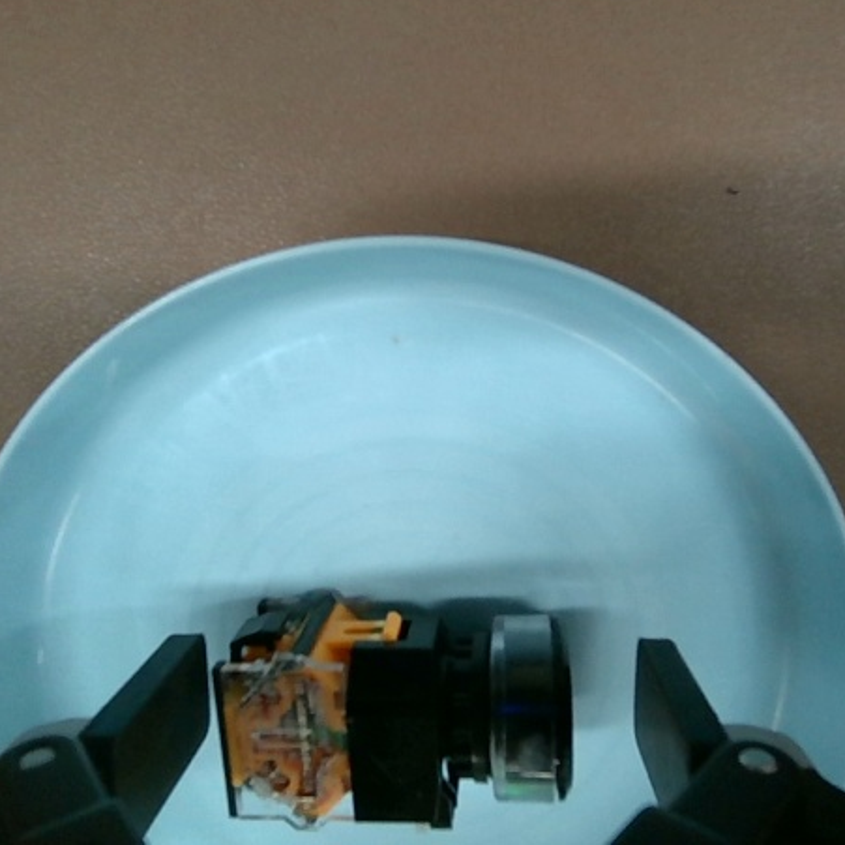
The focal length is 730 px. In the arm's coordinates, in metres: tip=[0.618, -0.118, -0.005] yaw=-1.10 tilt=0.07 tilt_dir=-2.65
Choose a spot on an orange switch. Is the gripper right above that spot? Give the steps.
Orange switch: pixel (396, 714)
Going straight down, the gripper lands at: (421, 677)
Gap right in the picture ≈ -0.003 m
Gap up in the picture ≈ 0.010 m, after correcting for the viewing angle (in raw pixels, the point is below the landing spot)
Picture right, in the arm's axes = (cos(yaw), sin(yaw)) = (cos(-1.10), sin(-1.10)) = (0.454, -0.891)
Picture up, in the arm's axes = (-sin(yaw), cos(yaw)) = (0.891, 0.454)
Move = gap right × picture right + gap up × picture up = -0.003 × (0.454, -0.891) + 0.010 × (0.891, 0.454) = (0.008, 0.007) m
Target = tip + move = (0.618, -0.118) + (0.008, 0.007) = (0.626, -0.111) m
Distance to move = √(0.008² + 0.007²) = 0.011 m
Lined up (within 0.02 m)? 0.011 < 0.02, so yes
